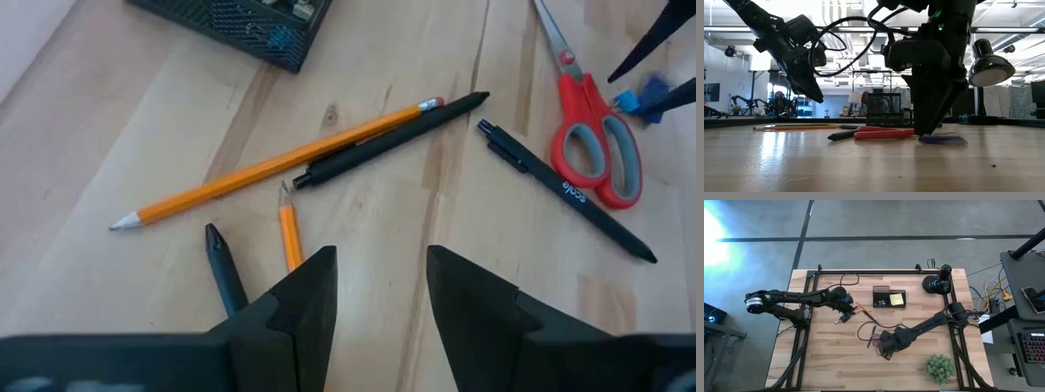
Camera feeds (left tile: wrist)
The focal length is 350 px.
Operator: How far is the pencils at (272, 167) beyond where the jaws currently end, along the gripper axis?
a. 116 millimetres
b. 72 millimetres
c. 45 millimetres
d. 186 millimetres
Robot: b
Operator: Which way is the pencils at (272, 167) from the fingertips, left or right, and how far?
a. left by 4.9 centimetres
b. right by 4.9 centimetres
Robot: a
